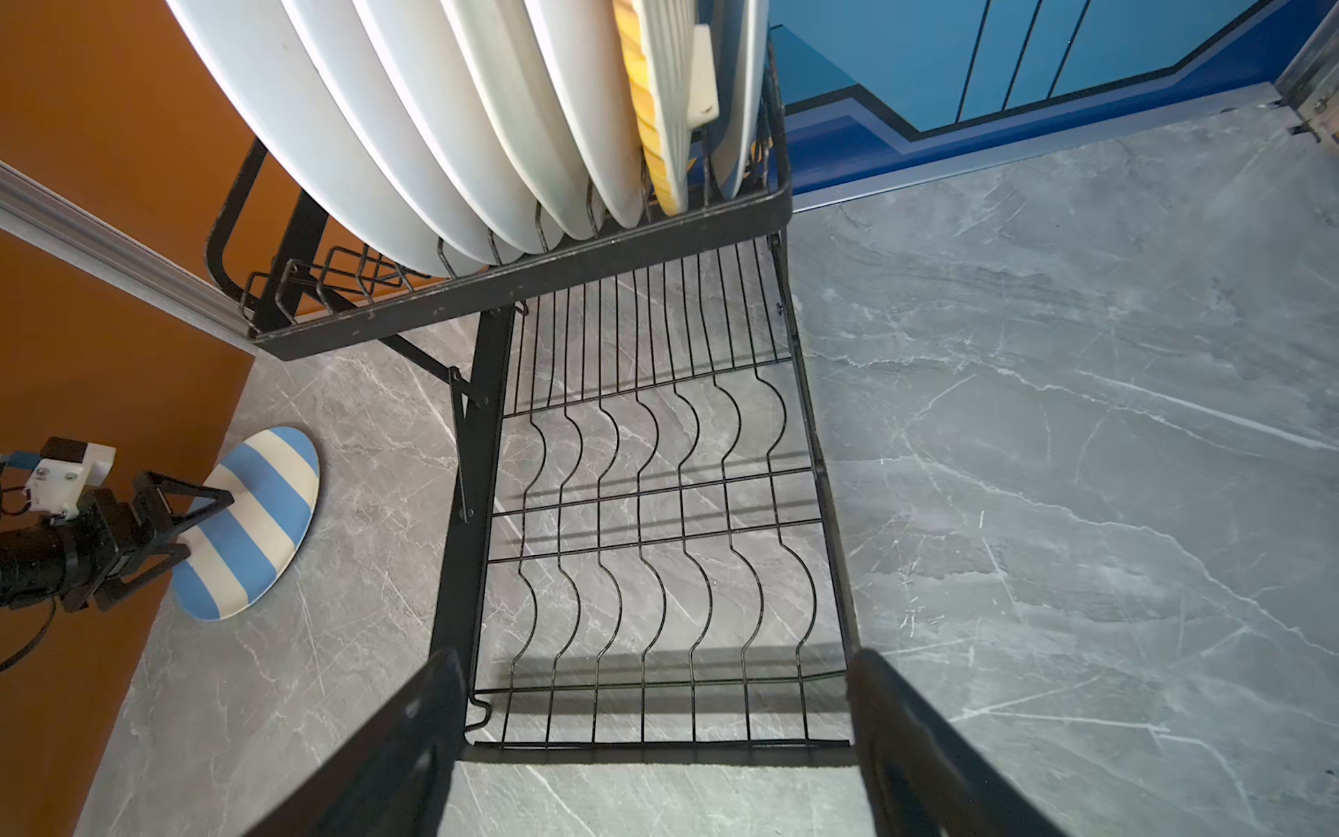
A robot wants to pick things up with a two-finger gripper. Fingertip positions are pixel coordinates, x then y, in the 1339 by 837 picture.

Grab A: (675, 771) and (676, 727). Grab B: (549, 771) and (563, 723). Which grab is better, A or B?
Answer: A

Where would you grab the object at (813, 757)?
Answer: [[644, 725], [645, 776]]

